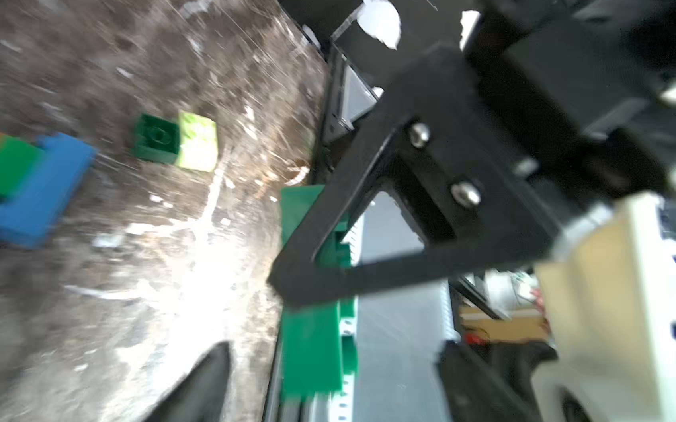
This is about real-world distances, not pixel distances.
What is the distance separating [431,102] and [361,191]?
0.109 feet

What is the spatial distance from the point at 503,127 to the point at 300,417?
0.322m

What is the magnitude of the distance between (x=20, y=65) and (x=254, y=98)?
21.5 centimetres

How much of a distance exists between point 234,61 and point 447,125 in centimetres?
35.7

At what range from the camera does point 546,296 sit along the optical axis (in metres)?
0.111

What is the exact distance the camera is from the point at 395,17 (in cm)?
55.3

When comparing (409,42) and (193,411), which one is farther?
(409,42)

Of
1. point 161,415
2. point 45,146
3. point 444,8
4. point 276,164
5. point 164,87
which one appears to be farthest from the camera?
point 444,8

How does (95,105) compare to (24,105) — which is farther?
(95,105)

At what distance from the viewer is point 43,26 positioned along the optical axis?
0.200m

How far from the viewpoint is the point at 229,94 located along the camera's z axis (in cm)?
32.6

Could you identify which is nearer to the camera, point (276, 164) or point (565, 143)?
point (565, 143)

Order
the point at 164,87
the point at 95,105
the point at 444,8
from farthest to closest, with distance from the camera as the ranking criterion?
the point at 444,8, the point at 164,87, the point at 95,105

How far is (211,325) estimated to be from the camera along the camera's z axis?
0.242 metres

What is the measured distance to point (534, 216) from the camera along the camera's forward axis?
7.1cm

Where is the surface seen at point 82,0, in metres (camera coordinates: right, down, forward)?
(-0.228, -0.176, 0.226)

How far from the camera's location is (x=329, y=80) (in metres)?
0.526

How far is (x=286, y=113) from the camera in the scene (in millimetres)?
400

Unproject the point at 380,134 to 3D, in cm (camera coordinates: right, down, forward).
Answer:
(1.3, -2.3, 8.5)

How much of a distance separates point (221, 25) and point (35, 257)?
31.7cm

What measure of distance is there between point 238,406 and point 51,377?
0.135m

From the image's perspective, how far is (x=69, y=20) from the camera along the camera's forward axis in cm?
21.5

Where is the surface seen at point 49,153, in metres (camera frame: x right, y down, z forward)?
(-0.183, -0.034, 0.163)
